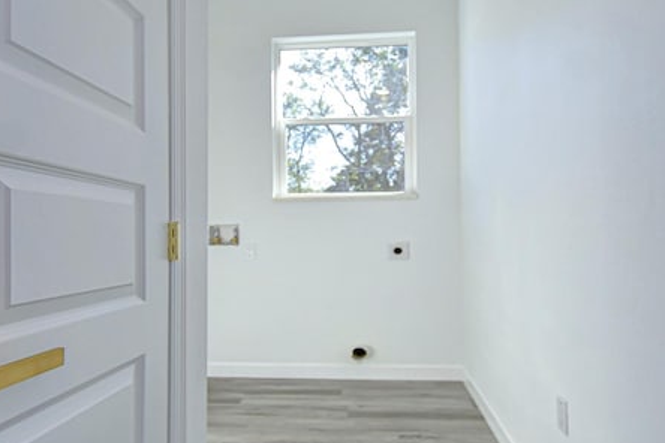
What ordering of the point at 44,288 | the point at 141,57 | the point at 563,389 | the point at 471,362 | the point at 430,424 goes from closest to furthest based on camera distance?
the point at 44,288
the point at 141,57
the point at 563,389
the point at 430,424
the point at 471,362

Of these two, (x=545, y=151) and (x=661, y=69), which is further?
(x=545, y=151)

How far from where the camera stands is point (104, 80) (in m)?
0.88

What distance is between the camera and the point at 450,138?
11.2ft

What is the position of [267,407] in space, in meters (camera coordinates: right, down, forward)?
(-0.37, 1.06, 2.86)

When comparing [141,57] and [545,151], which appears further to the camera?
[545,151]

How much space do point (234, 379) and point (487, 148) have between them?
2219mm

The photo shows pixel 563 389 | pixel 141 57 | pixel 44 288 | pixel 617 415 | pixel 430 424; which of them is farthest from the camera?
pixel 430 424

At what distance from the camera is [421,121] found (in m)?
3.41

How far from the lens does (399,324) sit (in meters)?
3.41

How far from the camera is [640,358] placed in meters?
1.17

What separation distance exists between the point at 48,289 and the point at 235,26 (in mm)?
3130

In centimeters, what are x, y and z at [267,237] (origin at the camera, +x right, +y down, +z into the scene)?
(-45, 11, 347)

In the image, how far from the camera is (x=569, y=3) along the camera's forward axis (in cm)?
156

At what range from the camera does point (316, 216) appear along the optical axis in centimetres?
344

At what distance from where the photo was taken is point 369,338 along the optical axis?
135 inches

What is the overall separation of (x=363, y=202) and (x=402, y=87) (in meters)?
0.84

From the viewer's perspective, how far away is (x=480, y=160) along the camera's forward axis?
2.81 meters

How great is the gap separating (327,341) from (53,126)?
2.89m

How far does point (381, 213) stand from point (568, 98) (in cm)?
191

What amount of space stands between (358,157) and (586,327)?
223cm

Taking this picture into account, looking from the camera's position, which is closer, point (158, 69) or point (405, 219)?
point (158, 69)

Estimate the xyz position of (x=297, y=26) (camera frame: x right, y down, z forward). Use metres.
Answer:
(-0.25, -1.35, 3.47)
